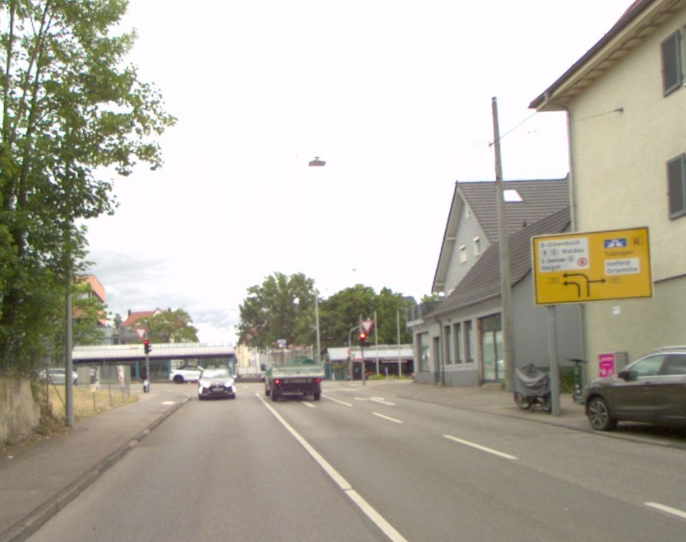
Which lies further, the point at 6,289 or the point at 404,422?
the point at 404,422

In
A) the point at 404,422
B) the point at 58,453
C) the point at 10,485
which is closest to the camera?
the point at 10,485

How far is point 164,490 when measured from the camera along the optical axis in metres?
7.58

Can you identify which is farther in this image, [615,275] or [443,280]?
[443,280]

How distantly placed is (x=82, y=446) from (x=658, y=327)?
1385 cm

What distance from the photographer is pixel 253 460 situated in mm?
9855

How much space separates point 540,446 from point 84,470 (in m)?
7.94

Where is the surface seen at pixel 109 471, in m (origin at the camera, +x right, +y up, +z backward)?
(-3.76, -3.16, -8.65)

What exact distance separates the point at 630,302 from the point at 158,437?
1273 centimetres

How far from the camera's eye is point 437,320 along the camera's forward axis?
102ft

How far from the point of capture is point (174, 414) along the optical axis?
18649mm

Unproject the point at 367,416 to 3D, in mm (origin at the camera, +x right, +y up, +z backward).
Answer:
(562, -4242, -17280)

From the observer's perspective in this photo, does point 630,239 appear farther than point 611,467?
Yes

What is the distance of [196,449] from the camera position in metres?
11.2

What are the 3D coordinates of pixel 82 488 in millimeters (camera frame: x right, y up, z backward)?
(-3576, -2941, -7314)

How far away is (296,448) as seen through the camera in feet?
36.0

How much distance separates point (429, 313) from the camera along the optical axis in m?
32.4

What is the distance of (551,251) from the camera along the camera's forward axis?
15853mm

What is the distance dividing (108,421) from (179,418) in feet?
7.61

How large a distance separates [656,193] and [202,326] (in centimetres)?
6491

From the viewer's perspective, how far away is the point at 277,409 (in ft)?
64.7

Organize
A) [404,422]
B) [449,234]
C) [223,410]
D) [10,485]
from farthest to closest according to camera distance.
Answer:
[449,234], [223,410], [404,422], [10,485]

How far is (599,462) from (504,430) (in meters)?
4.11
